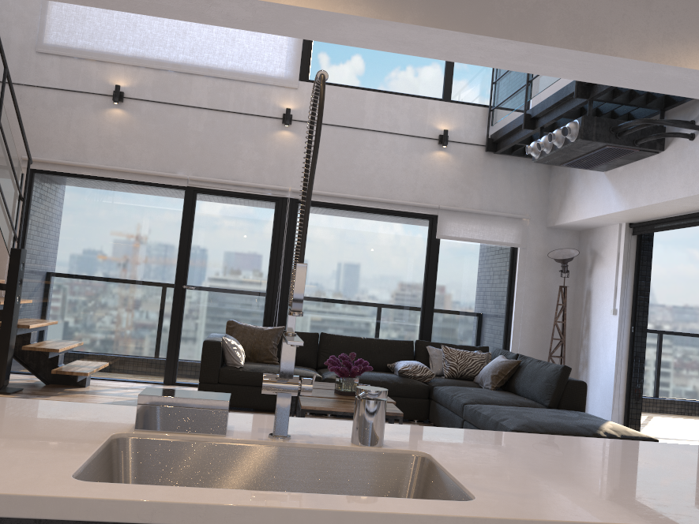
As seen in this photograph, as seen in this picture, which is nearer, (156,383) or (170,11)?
(170,11)

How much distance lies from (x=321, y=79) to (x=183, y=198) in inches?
241

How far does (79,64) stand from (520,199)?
15.9ft

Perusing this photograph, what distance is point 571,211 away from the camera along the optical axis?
7.15 metres

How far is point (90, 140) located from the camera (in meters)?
7.14

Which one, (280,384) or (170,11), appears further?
(170,11)

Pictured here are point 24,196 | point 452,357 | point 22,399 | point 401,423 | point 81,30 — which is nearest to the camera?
point 22,399

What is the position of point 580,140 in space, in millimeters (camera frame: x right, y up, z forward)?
(1838, 962, 5509)

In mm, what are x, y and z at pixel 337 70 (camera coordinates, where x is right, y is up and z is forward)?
(-127, 2074, 7575)

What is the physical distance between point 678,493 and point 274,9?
237 centimetres

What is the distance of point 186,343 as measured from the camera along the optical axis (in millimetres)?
7266

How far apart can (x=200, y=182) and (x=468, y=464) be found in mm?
6127

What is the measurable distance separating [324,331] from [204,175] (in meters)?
2.06

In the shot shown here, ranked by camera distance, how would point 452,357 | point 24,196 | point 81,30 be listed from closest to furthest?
point 24,196
point 452,357
point 81,30

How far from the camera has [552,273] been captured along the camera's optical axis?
774cm

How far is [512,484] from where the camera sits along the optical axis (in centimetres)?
138

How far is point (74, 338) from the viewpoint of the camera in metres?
7.11

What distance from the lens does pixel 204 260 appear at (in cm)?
732

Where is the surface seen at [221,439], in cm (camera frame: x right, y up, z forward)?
(-28, -40, 157)

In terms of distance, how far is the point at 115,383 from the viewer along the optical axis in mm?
6940

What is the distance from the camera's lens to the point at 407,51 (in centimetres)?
327

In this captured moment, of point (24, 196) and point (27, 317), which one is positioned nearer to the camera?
point (24, 196)

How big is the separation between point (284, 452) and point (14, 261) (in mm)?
5124
